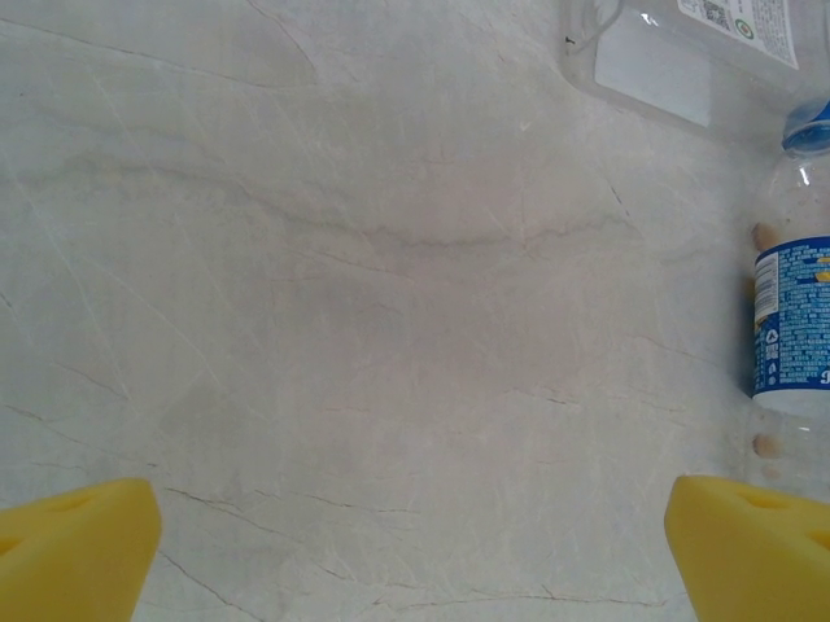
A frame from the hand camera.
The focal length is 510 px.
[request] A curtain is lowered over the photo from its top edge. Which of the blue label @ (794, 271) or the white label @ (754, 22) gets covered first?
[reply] The white label.
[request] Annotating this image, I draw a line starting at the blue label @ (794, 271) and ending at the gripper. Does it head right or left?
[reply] Left.
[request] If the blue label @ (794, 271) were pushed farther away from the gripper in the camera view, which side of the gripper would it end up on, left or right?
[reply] Right.
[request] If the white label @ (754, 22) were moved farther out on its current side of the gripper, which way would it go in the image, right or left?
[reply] Right.
